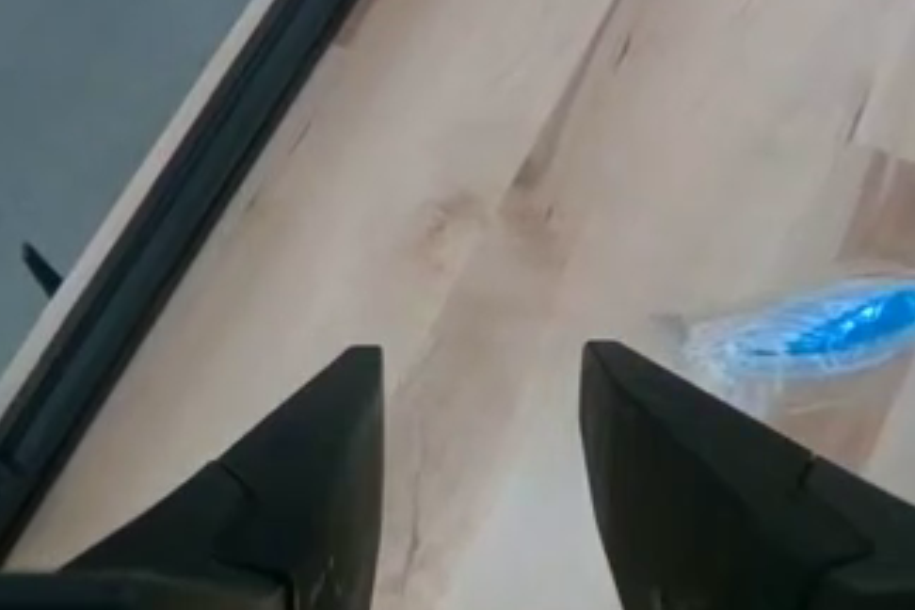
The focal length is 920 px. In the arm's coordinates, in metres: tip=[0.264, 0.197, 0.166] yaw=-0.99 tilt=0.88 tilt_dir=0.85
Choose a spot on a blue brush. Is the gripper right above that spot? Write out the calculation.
Blue brush: at (831, 331)
Going straight down, the gripper lands at: (634, 555)
Gap right in the image ≈ 0.044 m
Gap up in the image ≈ 0.013 m
Image right, in the arm's axes = (cos(yaw), sin(yaw)) = (cos(-0.99), sin(-0.99)) = (0.549, -0.836)
Image up, in the arm's axes = (-sin(yaw), cos(yaw)) = (0.836, 0.549)
Move = gap right * image right + gap up * image up = 0.044 * (0.549, -0.836) + 0.013 * (0.836, 0.549) = (0.035, -0.030) m
Goal = tip + move = (0.264, 0.197) + (0.035, -0.030) = (0.299, 0.167) m
Distance to move = sqrt(0.035^2 + (-0.030)^2) = 0.046 m
Lined up (within 0.02 m)? 0.046 >= 0.02, so no
